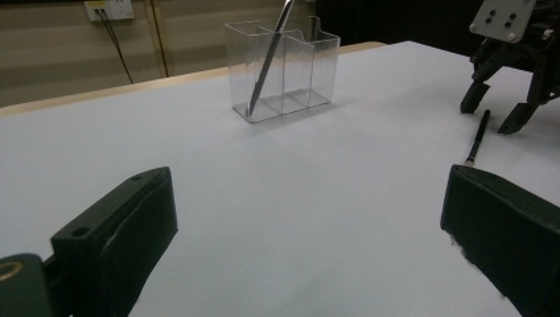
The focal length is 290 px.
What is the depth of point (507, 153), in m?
0.303
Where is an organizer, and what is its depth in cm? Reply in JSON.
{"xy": [297, 85], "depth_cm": 34.4}
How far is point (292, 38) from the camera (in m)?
0.306
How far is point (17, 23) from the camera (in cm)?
103.2
